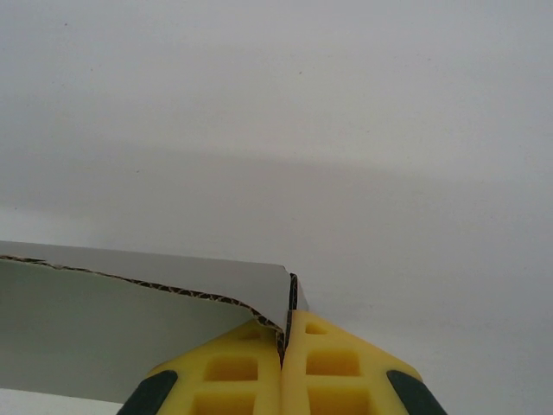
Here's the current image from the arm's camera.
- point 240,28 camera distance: 11.2 inches
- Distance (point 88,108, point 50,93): 1.6 inches
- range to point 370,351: 2.8 inches
